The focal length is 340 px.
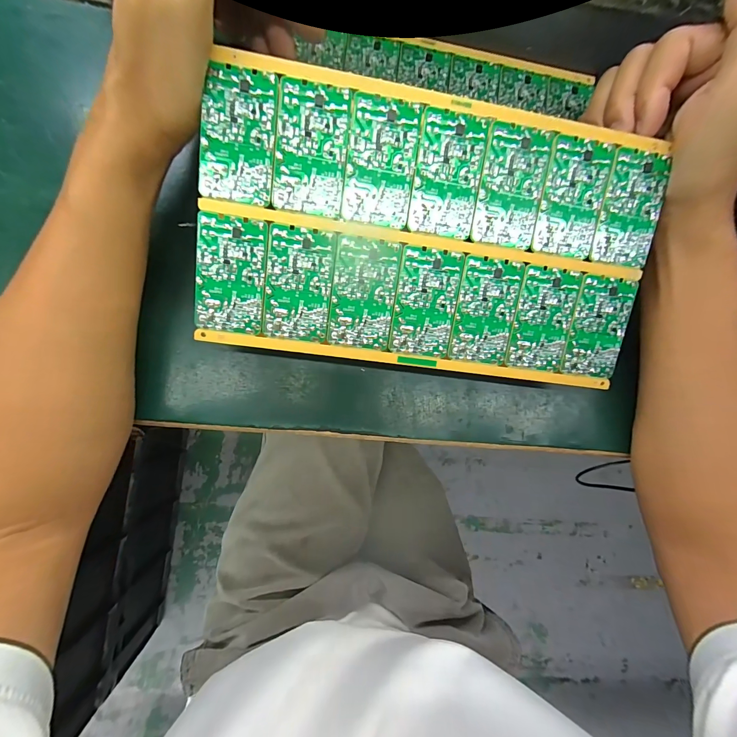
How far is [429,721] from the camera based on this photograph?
207 millimetres

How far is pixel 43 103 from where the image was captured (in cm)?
23.6

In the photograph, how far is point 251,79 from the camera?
171 mm

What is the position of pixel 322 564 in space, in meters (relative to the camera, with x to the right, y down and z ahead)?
(-0.049, 0.207, 0.358)

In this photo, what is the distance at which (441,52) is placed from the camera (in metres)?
0.246

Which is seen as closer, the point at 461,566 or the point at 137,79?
the point at 137,79

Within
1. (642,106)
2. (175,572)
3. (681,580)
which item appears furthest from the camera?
(175,572)

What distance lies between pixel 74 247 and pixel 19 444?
0.104 meters

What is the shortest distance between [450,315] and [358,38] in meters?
0.211

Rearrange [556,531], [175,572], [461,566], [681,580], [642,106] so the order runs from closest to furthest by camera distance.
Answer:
1. [642,106]
2. [681,580]
3. [461,566]
4. [175,572]
5. [556,531]

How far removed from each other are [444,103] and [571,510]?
1226 millimetres

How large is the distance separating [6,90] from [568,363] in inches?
16.67

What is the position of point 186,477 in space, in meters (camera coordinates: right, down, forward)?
(-0.513, 0.307, 0.955)

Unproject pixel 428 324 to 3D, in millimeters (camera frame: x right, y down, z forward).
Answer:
(36, -27, 206)

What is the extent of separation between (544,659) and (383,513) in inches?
43.60

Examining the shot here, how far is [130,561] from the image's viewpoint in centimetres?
71.7

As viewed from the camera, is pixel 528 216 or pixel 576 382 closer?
pixel 528 216

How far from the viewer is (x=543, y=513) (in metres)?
1.067

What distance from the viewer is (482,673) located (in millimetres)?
241

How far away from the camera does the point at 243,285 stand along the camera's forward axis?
191mm

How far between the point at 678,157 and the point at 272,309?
0.245 m

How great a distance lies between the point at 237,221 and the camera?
183 mm

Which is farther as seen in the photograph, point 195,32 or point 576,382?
point 576,382
